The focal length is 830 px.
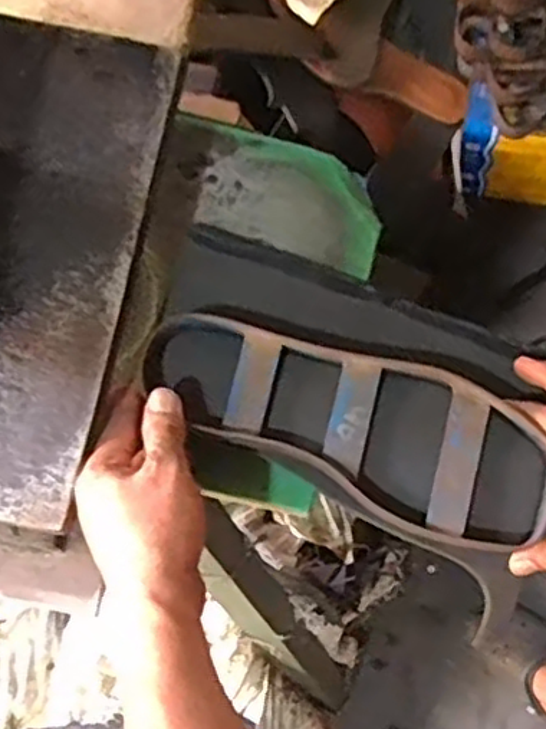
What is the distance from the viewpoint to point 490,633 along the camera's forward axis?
491 millimetres

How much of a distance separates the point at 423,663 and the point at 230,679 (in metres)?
0.37

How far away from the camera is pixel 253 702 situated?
99.0cm

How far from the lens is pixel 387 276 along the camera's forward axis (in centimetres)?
118.6

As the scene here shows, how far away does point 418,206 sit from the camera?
4.151 feet

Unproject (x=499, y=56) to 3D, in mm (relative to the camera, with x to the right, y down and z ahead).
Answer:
(298, -391, 1122)

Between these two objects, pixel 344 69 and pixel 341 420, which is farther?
pixel 344 69

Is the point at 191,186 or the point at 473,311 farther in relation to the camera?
the point at 473,311

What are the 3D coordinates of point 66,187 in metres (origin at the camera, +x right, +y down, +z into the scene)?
(-0.118, -0.099, 0.523)

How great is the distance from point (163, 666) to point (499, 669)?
889mm

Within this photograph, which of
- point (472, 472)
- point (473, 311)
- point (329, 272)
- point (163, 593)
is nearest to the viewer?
point (163, 593)

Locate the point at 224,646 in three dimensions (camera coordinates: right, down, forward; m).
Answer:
(-0.058, 0.338, 0.961)

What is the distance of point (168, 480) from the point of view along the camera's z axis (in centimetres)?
44.2

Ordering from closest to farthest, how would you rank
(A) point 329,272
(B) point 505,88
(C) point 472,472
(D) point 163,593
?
(D) point 163,593, (C) point 472,472, (A) point 329,272, (B) point 505,88

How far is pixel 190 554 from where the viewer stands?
1.396ft

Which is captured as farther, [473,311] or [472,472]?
[473,311]

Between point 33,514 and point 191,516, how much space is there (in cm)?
9.2

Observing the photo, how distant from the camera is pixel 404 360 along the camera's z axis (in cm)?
50.8

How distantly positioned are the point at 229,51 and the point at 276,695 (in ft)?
2.71

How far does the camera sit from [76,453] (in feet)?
1.55

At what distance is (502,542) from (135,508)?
0.21 meters

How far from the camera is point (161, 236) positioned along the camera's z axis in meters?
0.57

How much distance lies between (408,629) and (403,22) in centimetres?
90.6
